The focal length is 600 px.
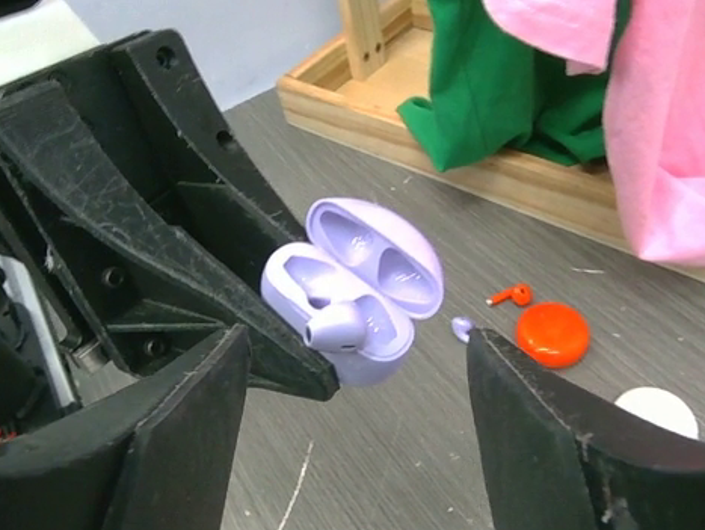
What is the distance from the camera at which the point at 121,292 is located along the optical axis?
19.5 cm

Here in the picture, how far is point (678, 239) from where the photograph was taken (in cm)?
37.7

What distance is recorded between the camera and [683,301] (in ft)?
1.386

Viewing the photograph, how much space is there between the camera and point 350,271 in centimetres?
17.7

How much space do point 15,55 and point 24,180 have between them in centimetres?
4.2

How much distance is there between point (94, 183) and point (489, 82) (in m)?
0.321

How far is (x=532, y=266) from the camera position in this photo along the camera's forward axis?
0.466 meters

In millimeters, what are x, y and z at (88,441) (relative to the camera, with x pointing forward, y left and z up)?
(78, 35, -23)

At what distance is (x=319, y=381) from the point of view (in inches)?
6.76

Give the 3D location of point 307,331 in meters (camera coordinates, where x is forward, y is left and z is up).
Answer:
(0.167, 0.013, -0.019)

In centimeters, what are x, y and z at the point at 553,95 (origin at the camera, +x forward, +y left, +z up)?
(52.8, -18.0, 15.2)

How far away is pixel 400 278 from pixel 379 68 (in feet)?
1.839

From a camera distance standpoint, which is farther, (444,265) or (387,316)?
(444,265)

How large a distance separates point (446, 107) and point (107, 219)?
12.45 inches

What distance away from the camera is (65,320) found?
8.01 inches

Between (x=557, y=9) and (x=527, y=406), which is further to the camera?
(x=557, y=9)

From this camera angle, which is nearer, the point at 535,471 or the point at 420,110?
the point at 535,471

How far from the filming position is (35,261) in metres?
0.190

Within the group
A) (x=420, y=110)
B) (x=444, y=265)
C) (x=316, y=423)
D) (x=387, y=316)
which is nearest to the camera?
(x=387, y=316)

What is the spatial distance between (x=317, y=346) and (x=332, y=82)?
53.8 centimetres

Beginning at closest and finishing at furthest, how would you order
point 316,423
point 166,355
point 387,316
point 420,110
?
point 387,316 → point 166,355 → point 316,423 → point 420,110

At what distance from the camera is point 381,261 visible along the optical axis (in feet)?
0.559

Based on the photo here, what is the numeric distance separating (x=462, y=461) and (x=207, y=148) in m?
0.269
